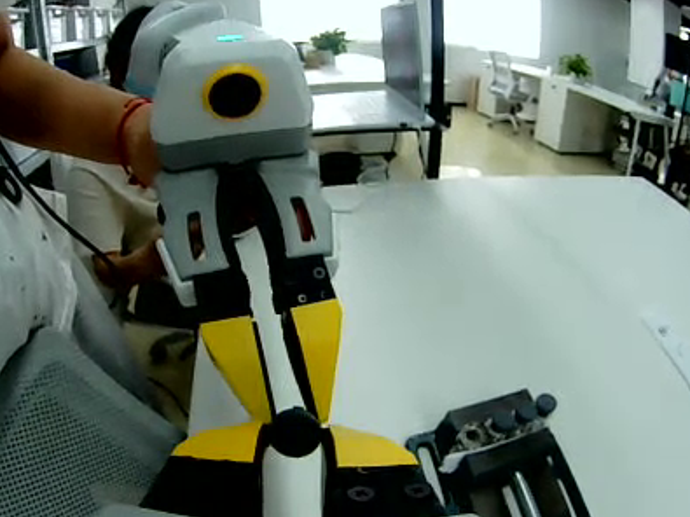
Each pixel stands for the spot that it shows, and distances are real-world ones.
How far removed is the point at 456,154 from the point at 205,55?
319.2 centimetres

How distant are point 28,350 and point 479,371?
393 millimetres

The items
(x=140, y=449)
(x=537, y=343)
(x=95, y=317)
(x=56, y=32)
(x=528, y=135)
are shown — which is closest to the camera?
(x=140, y=449)

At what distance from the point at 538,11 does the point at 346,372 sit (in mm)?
5589

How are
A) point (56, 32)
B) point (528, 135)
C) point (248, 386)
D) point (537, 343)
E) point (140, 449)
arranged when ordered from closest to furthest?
point (248, 386) → point (140, 449) → point (537, 343) → point (56, 32) → point (528, 135)

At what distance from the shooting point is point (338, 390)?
33.6 centimetres

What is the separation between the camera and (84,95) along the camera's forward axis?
0.224m

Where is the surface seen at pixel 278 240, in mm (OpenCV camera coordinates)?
(-30, -8, 168)

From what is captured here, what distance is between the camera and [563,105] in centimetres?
299.5

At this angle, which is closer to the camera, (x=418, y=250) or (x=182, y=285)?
(x=182, y=285)

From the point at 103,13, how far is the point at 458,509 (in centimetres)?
297.5

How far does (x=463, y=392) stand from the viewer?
13.14 inches

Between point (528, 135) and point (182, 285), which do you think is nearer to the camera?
point (182, 285)

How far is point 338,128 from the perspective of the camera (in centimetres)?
69.1

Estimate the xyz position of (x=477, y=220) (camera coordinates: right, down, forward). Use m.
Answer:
(0.228, -0.062, 0.604)

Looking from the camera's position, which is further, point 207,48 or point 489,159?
point 489,159

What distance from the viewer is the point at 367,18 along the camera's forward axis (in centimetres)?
374.5

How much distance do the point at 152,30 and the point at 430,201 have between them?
0.575 meters

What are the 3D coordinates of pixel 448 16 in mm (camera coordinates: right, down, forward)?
(1409, -2958, 3804)

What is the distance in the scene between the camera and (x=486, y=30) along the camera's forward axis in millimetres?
3913

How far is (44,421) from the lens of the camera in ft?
0.558

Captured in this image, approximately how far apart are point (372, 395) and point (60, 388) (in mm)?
265

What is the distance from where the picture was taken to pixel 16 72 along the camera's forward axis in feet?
0.646
